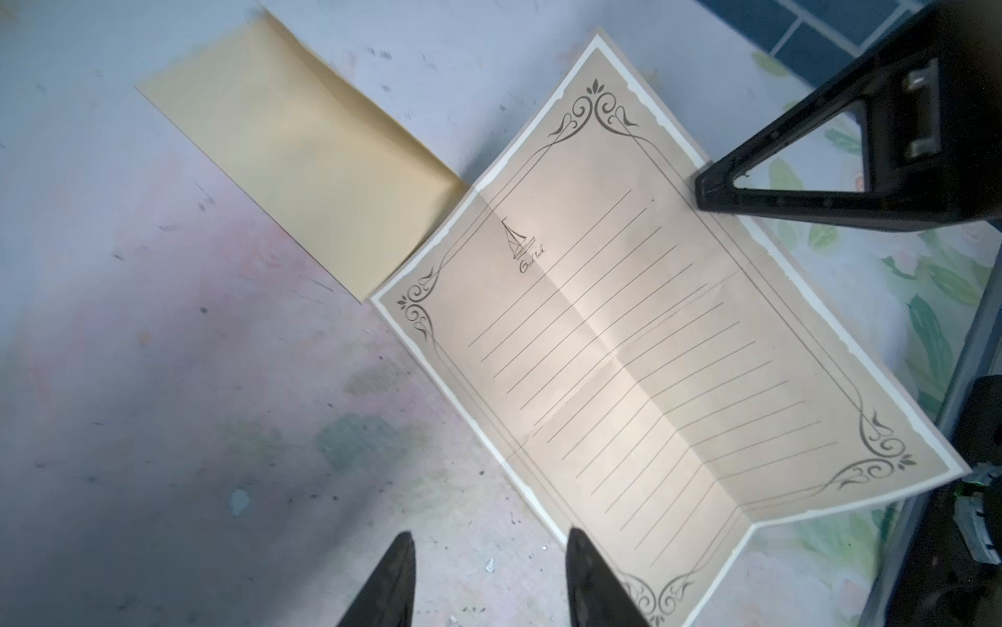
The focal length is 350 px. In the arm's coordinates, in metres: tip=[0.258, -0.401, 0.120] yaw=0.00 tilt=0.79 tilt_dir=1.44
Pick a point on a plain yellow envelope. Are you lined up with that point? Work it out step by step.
Plain yellow envelope: at (304, 169)
Spot straight below the gripper: (458, 505)
Offset right in the image ≈ -0.111 m
Offset up in the image ≈ 0.203 m
Image right, in the arm's axes = (cos(yaw), sin(yaw)) = (cos(0.00), sin(0.00)) = (1.000, 0.000)
Image up, in the arm's axes = (-sin(yaw), cos(yaw)) = (0.000, 1.000)
Move = offset right × image right + offset up × image up = -0.111 × (1.000, 0.000) + 0.203 × (0.000, 1.000) = (-0.111, 0.203) m
Target = tip + move = (0.258, -0.401) + (-0.111, 0.203) = (0.147, -0.198) m
Length of the move = √((-0.111)² + 0.203²) = 0.231 m
Lined up (within 0.02 m)? 0.231 ≥ 0.02, so no
